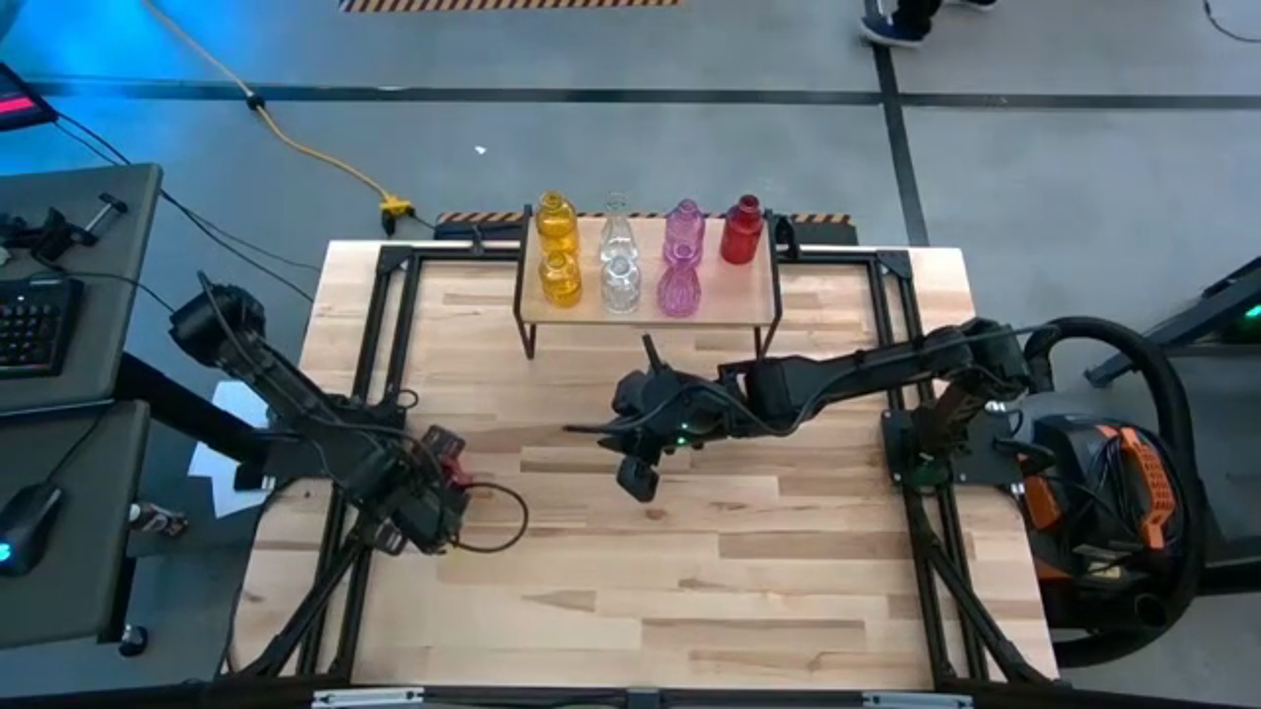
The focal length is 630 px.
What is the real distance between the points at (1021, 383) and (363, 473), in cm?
71.9
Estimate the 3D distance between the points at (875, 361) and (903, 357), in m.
0.027
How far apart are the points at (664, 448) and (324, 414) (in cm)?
38.8
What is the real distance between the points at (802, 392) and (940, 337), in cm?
15.1
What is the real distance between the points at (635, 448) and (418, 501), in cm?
26.6
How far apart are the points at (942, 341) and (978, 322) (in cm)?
7.0
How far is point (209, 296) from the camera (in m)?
0.706
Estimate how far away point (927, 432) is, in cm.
89.3
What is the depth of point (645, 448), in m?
0.754
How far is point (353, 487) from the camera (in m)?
0.686
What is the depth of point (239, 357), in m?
0.663
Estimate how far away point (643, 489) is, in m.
0.716
